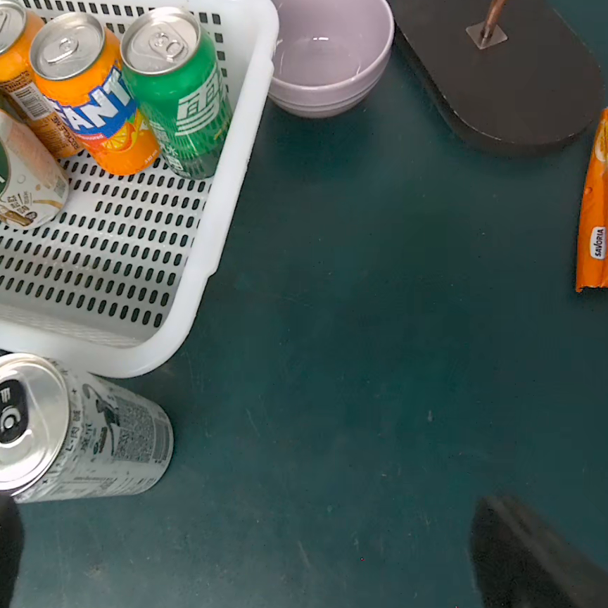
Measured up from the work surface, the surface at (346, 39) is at 3 cm.
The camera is 34 cm above the work surface.
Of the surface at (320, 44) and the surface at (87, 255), the surface at (320, 44) is higher.
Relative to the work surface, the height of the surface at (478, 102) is 2 cm.
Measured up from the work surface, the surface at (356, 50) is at 3 cm.
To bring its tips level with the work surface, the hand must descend 23 cm.
